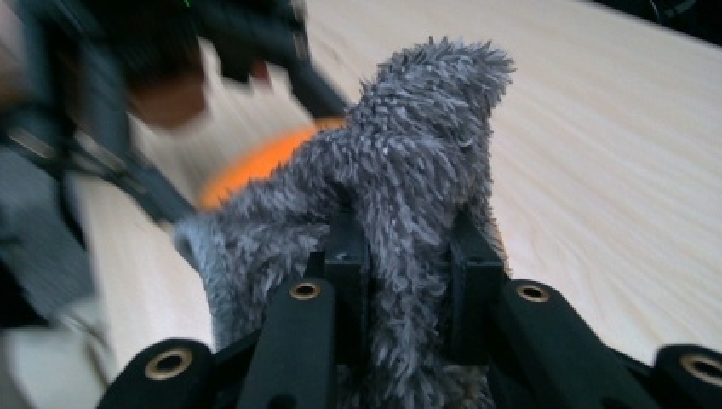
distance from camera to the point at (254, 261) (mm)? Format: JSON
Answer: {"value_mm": 92}
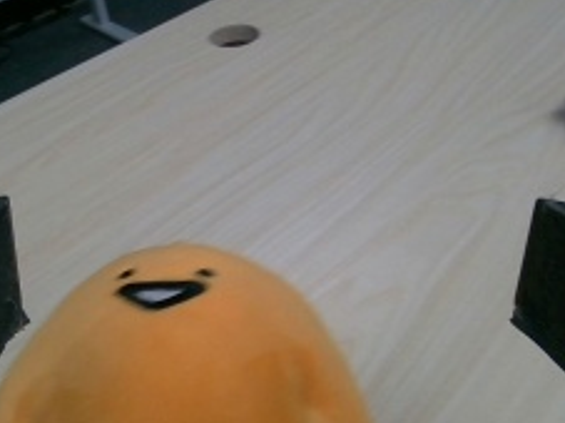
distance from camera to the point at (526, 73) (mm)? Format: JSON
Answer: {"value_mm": 436}
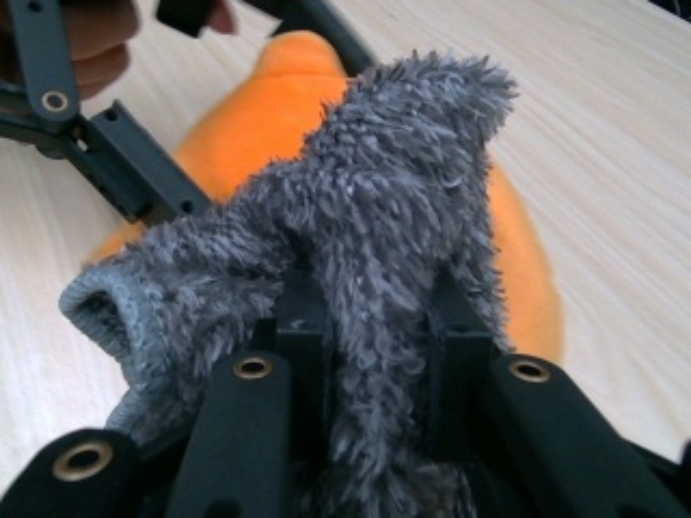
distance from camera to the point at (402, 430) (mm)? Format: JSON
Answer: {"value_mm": 76}
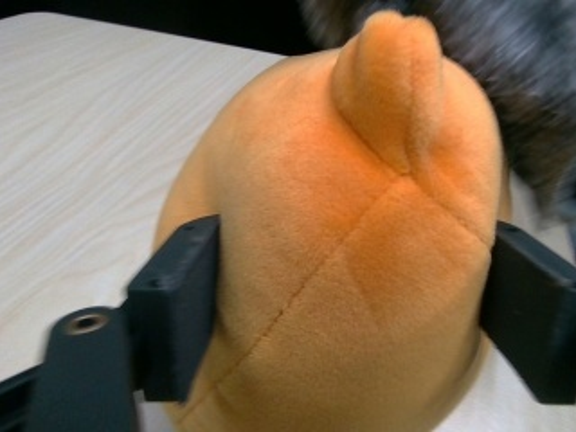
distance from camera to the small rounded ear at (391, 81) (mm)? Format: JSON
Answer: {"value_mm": 67}
